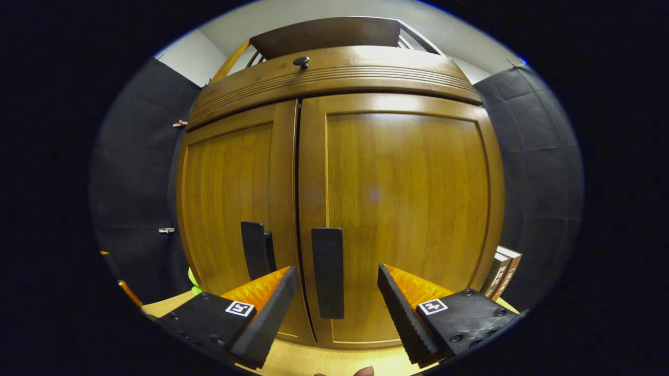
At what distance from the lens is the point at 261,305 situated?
7.3cm

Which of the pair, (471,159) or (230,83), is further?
(230,83)

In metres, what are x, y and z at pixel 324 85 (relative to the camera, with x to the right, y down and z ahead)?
(-0.015, -0.168, 0.189)

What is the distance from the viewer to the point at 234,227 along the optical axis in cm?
21.0

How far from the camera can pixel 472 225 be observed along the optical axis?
16.2 centimetres

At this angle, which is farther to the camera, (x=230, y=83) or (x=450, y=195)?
(x=230, y=83)

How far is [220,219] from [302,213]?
0.145 meters

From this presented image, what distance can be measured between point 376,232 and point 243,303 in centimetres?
15.6

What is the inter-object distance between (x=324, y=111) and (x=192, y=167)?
267 mm

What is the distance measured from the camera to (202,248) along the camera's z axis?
8.82 inches

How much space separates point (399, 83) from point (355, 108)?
85mm

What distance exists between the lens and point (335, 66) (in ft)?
0.623

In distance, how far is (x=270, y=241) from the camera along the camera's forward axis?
0.197 m

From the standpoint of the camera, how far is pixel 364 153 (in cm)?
18.5

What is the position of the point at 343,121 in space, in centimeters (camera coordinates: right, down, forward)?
(1.0, -9.8, 18.9)

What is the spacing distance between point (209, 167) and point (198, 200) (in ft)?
0.232

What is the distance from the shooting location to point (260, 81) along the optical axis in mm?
208

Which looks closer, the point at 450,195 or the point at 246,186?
the point at 450,195

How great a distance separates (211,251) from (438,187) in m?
0.369

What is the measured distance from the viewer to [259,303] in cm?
7.5

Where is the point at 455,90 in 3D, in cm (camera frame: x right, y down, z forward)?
(18.2, -17.6, 15.7)
